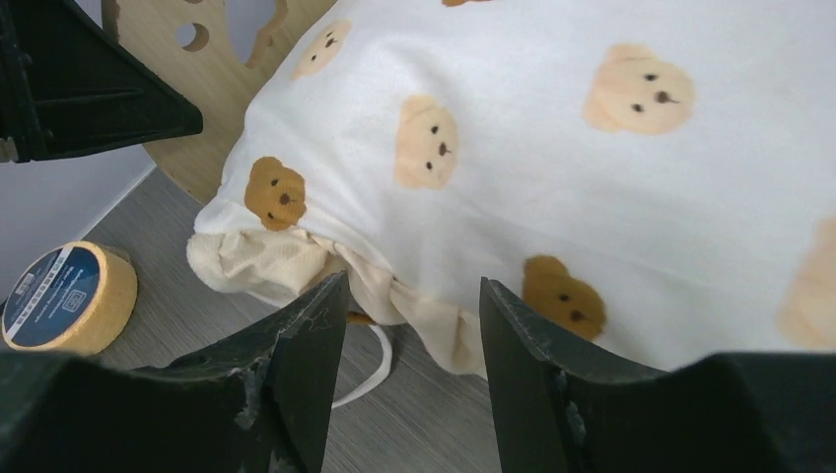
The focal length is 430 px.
Operator: Does the cork-coloured tape roll lie farther from the camera than the wooden board near (201, 68), or closer to it?
Robot: farther
Operator: Could you check if the cork-coloured tape roll is to the left or right of the wooden board near (201, 68) in this image?
Robot: left
Operator: With the wooden board near (201, 68) as the fixed target, is the cork-coloured tape roll moved down or up in the image?
Robot: up
